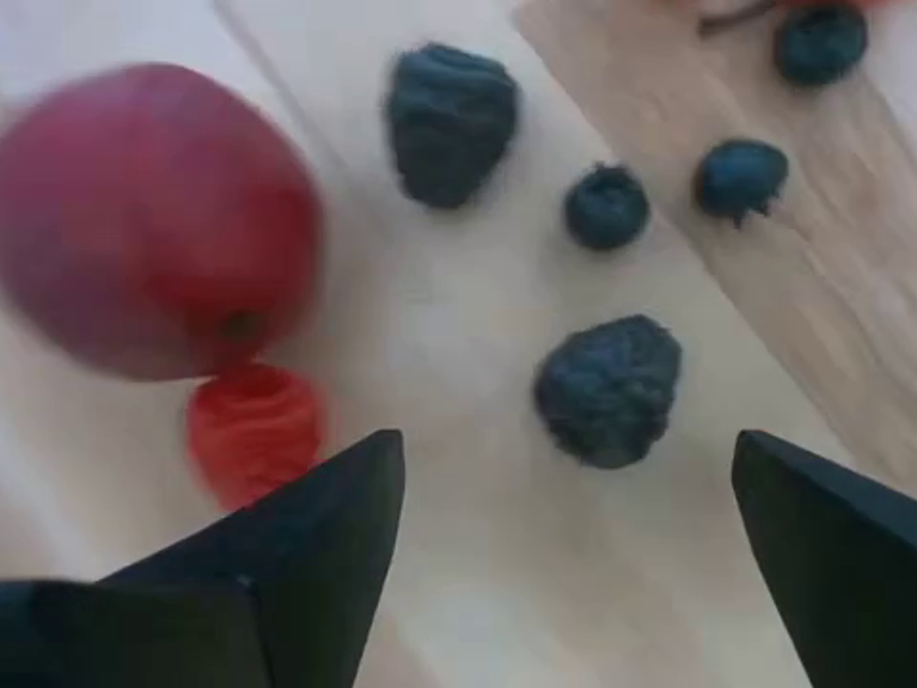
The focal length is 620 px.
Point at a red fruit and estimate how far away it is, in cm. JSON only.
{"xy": [148, 203], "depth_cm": 7.8}
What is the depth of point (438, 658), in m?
0.115
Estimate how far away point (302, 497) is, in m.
0.076
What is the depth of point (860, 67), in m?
0.114
